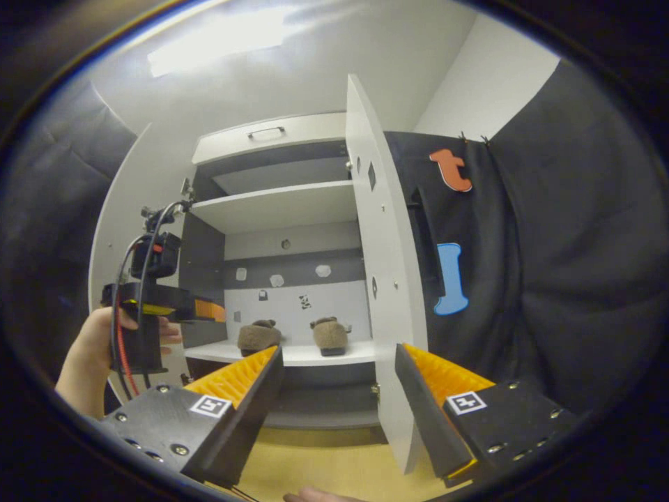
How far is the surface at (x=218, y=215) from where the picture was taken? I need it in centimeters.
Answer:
64.8 cm
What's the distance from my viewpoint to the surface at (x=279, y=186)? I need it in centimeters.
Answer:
84.5 cm
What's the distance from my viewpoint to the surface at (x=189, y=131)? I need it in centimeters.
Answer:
52.1 cm
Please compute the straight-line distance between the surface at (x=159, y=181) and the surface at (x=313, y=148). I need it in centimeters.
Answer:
46.8 cm
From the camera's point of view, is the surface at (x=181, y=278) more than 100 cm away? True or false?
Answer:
false
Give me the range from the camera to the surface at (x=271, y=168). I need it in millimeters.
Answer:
710 mm
